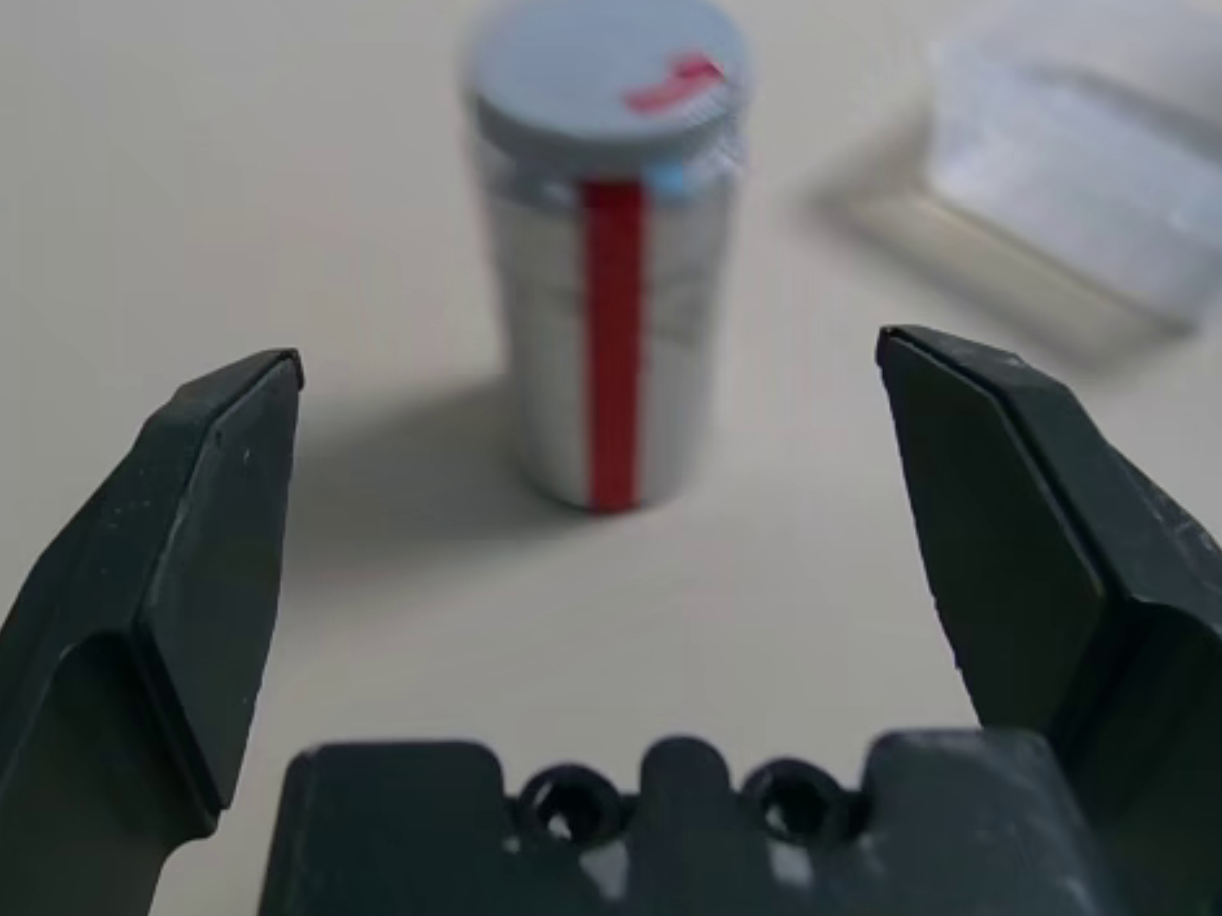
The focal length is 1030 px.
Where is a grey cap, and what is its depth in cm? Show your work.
Pixel: (595, 73)
Endpoints: (465, 76), (745, 76)
Span in pixels = 745 - 465 = 280 px
Actual span ≈ 4.5 cm
Distance from the camera = focal length × actual span / span in pixels = 1030 × 4.5 / 280 = 16.6 cm
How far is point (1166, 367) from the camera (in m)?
0.271
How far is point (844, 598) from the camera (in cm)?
23.0
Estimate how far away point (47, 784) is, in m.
0.071
